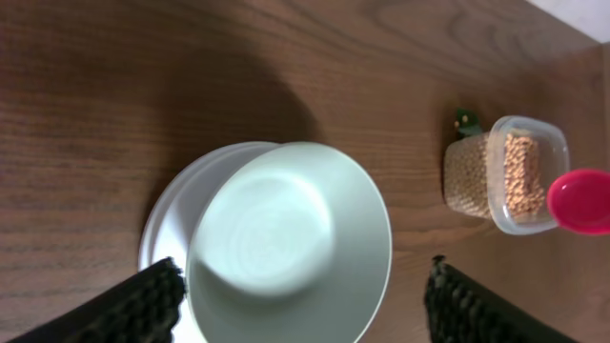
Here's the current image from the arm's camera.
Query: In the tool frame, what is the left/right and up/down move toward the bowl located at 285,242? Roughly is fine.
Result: 1 inch to the left and 2 inches down
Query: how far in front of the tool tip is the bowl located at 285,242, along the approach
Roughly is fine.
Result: Approx. 4 inches
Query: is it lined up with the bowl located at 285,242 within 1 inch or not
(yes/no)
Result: No
